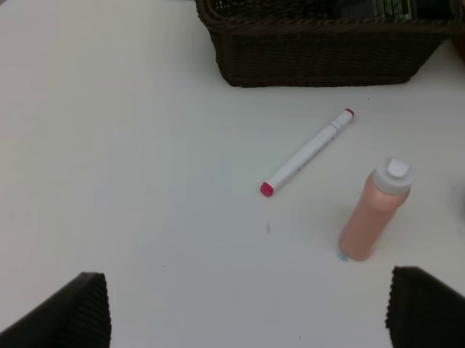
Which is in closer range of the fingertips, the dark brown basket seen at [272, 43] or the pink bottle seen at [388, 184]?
If you compare the dark brown basket seen at [272, 43] and the pink bottle seen at [388, 184], the one nearest the gripper jaws is the pink bottle.

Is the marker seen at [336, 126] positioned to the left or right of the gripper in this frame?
With respect to the fingers, the marker seen at [336, 126] is located on the right.

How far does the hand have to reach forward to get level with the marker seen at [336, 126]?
Moving straight along its axis, the tool tip reaches the level of the marker seen at [336, 126] after 0.388 m.

